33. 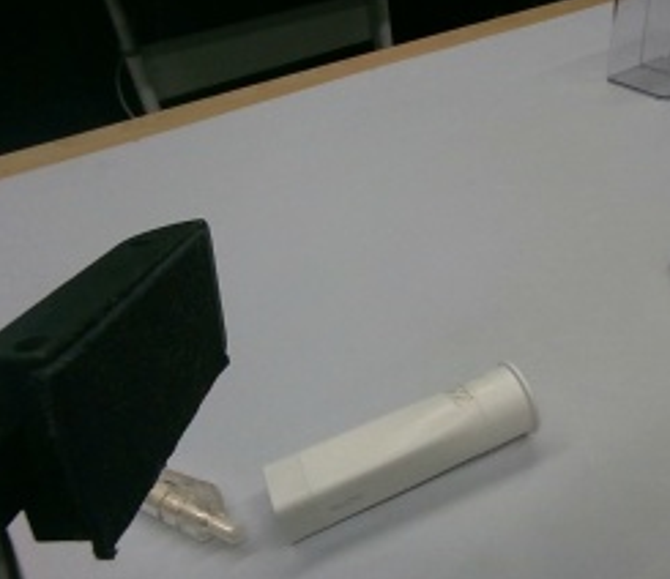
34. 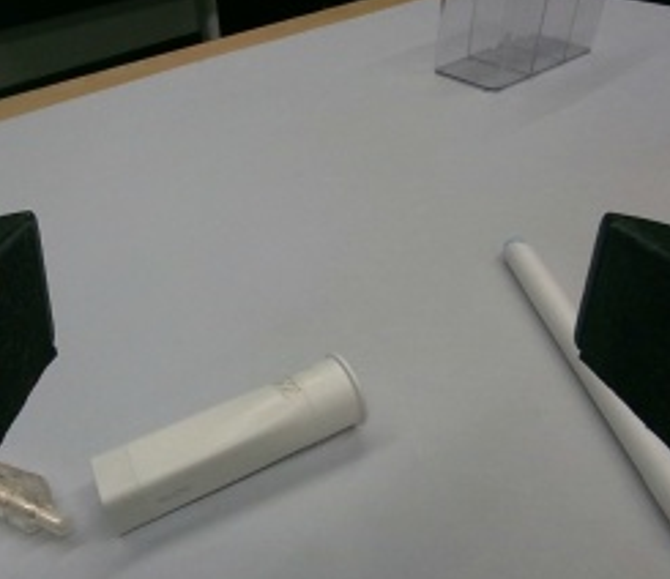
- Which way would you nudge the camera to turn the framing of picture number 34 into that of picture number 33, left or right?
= left
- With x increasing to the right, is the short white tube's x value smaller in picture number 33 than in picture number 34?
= no
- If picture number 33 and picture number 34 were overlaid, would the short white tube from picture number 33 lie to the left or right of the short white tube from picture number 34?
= right
